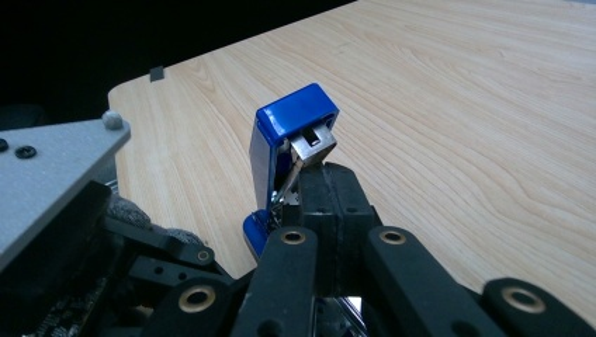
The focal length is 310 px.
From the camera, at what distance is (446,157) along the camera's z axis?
235 mm

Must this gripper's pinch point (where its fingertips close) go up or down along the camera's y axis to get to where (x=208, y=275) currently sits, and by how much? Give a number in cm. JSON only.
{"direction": "down", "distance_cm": 4.1}

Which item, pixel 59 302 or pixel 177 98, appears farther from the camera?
pixel 177 98

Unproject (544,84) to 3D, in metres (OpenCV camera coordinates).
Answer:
(0.229, -0.077, 0.281)

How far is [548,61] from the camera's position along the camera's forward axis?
1.014ft

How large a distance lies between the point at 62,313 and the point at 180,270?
0.041 meters

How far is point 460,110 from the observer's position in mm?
275

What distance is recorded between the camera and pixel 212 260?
0.136 metres

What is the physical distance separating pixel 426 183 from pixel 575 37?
287 mm

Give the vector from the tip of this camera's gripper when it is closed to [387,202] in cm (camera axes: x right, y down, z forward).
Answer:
(5.4, 1.8, 10.0)

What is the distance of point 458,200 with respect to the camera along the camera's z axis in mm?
204

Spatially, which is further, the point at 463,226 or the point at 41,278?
the point at 463,226

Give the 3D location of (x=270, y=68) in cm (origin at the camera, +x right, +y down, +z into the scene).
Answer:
(-3.6, -13.4, 40.7)

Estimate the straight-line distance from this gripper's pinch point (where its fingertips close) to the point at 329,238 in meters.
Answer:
0.035

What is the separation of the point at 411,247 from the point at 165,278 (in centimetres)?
10.3

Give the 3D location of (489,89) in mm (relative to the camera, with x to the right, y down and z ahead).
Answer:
(184, -76, 291)

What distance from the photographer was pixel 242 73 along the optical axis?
0.409 metres

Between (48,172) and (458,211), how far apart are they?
0.209 metres

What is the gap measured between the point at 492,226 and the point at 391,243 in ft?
0.505

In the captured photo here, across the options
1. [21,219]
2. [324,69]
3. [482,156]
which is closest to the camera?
[21,219]

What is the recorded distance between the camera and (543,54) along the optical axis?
320mm

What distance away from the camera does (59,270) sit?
0.261ft

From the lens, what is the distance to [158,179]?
274 mm

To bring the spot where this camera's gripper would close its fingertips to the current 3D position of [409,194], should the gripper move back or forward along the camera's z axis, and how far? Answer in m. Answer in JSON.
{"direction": "forward", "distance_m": 0.103}

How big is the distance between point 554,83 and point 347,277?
0.319m

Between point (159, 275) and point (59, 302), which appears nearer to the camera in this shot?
point (59, 302)

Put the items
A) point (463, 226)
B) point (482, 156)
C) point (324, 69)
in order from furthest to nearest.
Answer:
point (324, 69) → point (482, 156) → point (463, 226)
